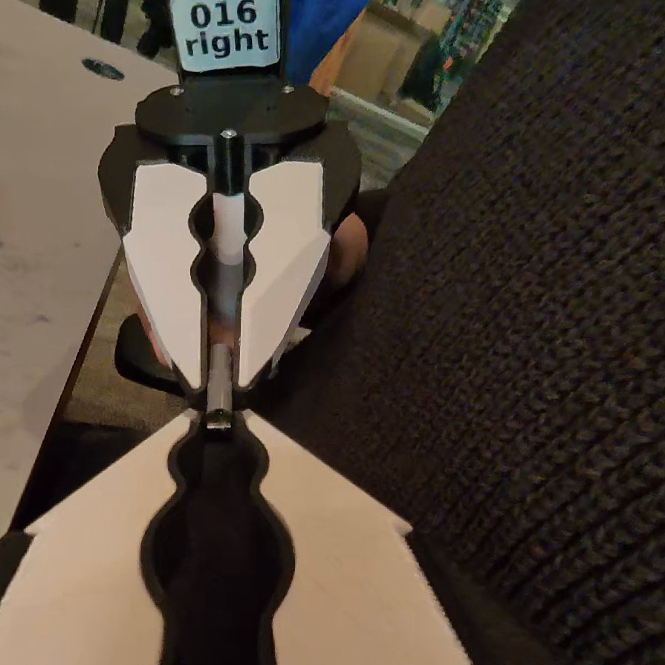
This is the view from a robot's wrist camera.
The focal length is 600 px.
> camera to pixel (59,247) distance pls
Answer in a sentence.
The range from the camera to pixel (59,247) is 300 millimetres.
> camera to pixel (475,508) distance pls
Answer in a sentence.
The range from the camera to pixel (475,508) is 121 millimetres.
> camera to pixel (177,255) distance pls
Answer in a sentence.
The range from the camera to pixel (177,255) is 184 millimetres.
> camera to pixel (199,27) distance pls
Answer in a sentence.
The range from the camera to pixel (199,27) is 249 millimetres.
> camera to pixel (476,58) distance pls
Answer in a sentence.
The range from the camera to pixel (476,58) is 5165 millimetres.
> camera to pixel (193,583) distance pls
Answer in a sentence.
The range from the camera to pixel (193,583) is 185 millimetres.
